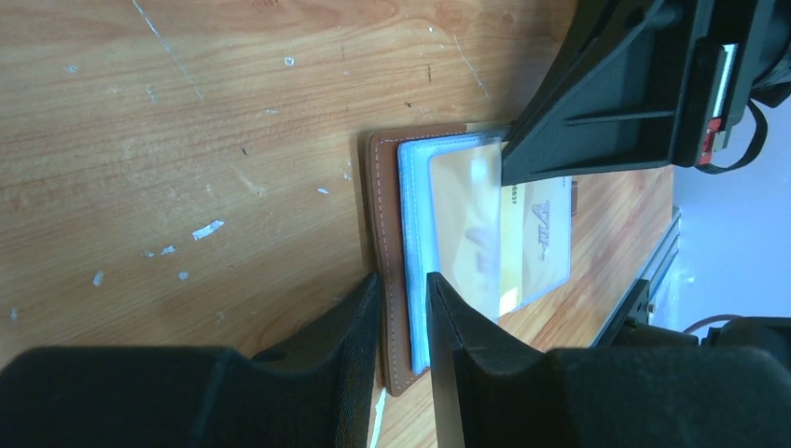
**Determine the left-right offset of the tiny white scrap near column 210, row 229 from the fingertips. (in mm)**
51 left

